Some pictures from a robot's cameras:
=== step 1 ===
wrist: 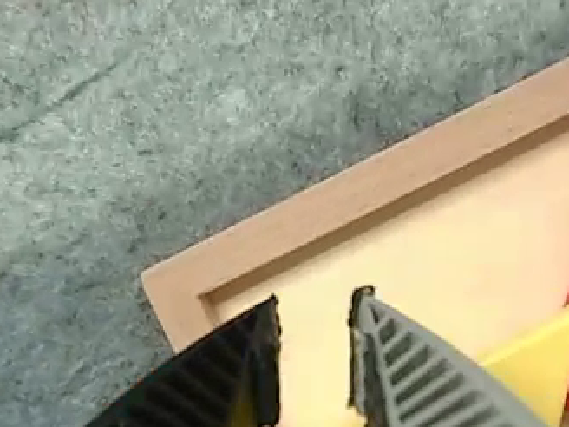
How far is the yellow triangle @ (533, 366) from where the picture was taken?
14.0 cm
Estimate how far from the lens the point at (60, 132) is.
17.1 cm
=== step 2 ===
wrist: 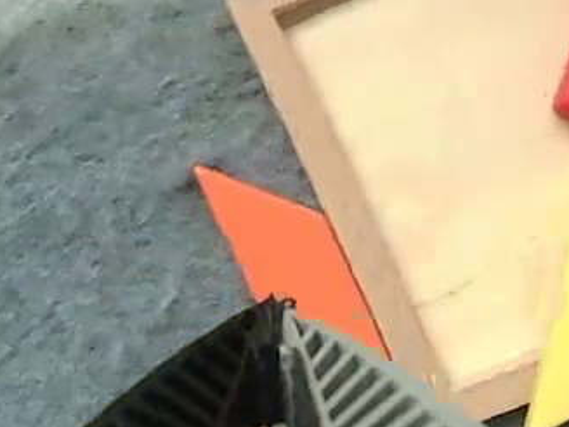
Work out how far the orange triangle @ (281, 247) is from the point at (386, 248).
2.5 cm
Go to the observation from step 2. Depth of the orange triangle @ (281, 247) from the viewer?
19.1 cm
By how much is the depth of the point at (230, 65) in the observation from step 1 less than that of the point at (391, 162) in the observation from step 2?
2.7 cm
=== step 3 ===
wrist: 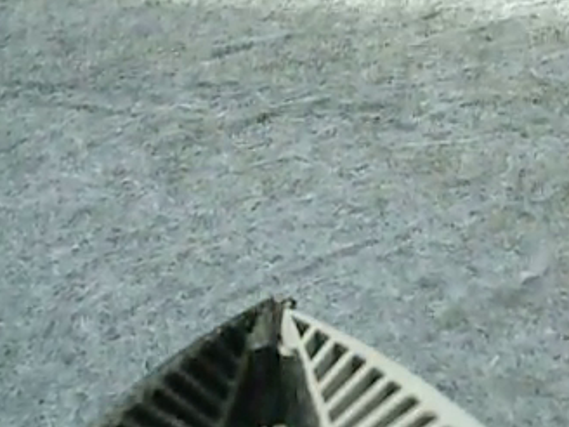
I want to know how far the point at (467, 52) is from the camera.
22.0 cm
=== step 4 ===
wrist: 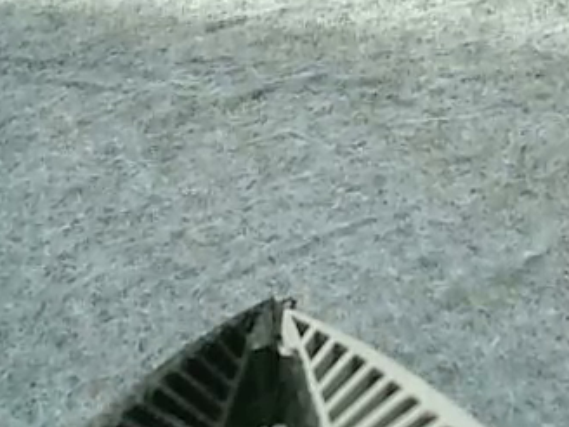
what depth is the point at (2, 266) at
20.7 cm
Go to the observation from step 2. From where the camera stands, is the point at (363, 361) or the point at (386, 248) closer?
The point at (363, 361)
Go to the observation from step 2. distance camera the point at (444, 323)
19.3 cm
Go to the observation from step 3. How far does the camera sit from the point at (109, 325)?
20.3 cm
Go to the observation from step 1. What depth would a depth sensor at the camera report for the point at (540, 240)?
15.7 cm
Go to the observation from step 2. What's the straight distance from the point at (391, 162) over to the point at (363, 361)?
9.0 cm
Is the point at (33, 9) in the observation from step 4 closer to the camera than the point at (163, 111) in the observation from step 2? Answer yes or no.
No
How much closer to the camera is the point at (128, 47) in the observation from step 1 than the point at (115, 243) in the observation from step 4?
3.6 cm
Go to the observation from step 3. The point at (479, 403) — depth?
18.2 cm
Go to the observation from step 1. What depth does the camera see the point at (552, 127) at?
15.1 cm
